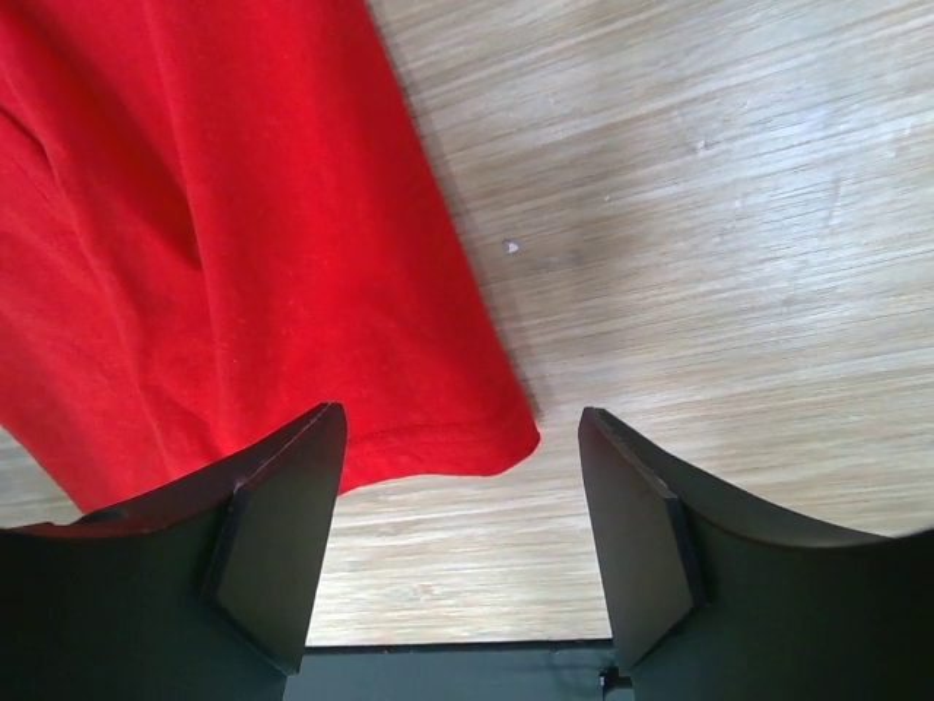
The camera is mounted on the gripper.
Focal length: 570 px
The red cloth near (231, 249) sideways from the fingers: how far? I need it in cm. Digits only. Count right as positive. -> -7.1
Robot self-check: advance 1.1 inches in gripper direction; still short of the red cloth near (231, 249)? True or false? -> true
